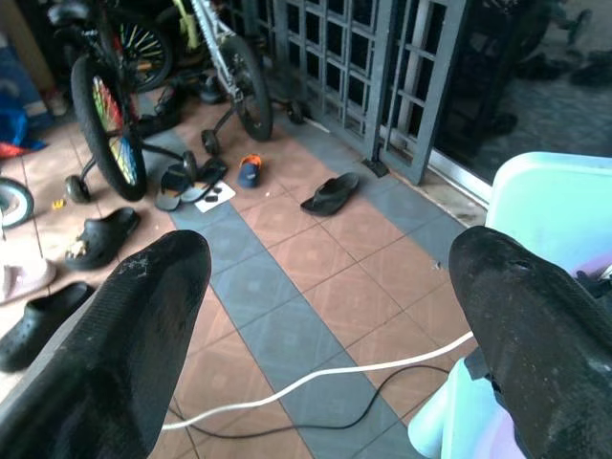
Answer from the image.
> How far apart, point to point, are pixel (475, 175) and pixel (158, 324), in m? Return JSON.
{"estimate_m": 1.243}
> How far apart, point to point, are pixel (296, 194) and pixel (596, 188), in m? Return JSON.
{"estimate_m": 0.953}
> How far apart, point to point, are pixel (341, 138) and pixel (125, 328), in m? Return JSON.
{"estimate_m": 1.382}
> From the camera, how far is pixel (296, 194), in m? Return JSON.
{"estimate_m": 1.244}
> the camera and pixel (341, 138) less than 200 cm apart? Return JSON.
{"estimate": true}
